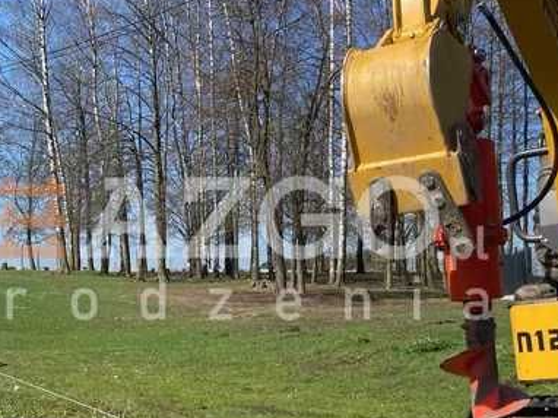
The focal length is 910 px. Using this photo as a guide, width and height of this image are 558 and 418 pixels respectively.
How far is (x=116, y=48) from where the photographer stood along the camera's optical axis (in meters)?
35.9

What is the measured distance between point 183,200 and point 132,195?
12.0 feet

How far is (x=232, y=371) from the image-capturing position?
553 inches

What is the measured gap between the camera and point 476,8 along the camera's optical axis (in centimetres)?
462

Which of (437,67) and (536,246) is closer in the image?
(437,67)

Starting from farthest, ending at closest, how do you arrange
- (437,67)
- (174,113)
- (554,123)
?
(174,113) → (554,123) → (437,67)

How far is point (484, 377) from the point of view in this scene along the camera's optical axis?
386cm

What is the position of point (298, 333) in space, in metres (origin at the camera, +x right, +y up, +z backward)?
(0.37, -2.48, -18.21)

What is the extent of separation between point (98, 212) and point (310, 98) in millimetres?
18934

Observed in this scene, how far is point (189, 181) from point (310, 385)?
26.2m

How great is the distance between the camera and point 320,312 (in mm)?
24151

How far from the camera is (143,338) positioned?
19.1 metres

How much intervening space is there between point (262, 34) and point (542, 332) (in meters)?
23.7

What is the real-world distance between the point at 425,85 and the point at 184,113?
32457mm

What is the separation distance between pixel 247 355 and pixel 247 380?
112 inches

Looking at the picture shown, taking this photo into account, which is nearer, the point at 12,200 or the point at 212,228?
the point at 212,228

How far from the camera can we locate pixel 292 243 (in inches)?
1259

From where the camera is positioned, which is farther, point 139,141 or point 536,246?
point 139,141

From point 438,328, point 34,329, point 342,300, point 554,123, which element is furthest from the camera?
point 342,300

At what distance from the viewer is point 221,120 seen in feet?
101

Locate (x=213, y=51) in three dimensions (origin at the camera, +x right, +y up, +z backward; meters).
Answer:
(-2.32, 5.54, -32.30)

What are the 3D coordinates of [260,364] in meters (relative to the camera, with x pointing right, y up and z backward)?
(-0.31, -2.53, -14.87)

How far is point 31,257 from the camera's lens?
54.5 meters
